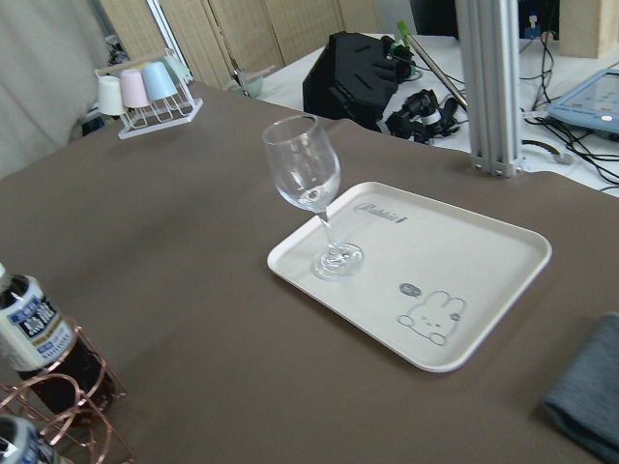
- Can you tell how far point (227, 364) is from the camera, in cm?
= 51.1
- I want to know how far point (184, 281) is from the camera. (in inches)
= 25.9
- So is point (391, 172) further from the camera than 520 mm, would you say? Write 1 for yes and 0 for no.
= 1
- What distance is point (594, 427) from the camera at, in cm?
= 33.7
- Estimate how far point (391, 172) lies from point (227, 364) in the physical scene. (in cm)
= 39.7
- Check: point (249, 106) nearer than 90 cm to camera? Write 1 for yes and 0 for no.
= 0
